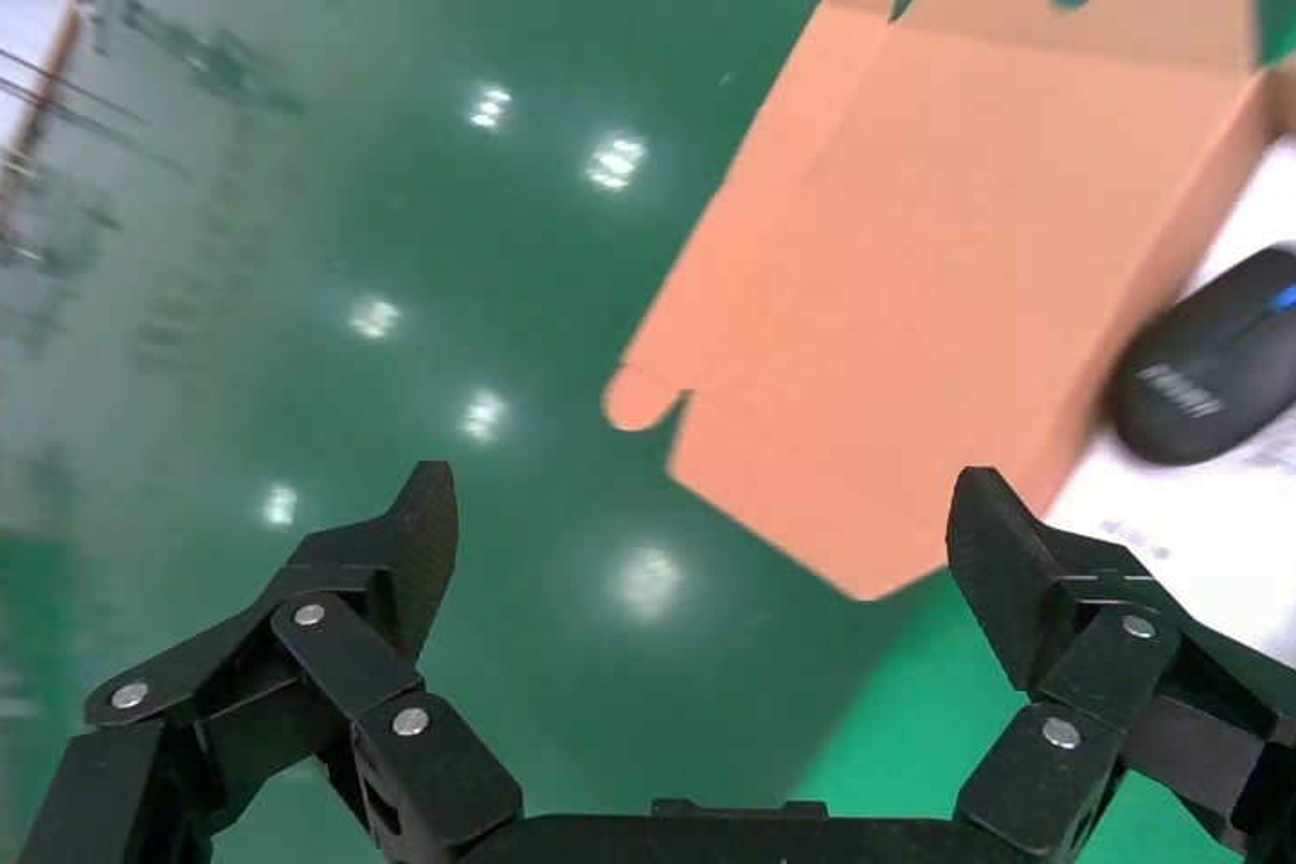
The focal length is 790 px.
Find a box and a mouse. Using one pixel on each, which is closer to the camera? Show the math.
Box: at (998, 153), depth ≈ 41.0 cm
Mouse: at (1242, 346), depth ≈ 32.4 cm
Comparison: 32.4 < 41.0
Answer: mouse
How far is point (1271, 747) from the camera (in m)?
0.093
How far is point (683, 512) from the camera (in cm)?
52.0
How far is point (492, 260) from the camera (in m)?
0.736
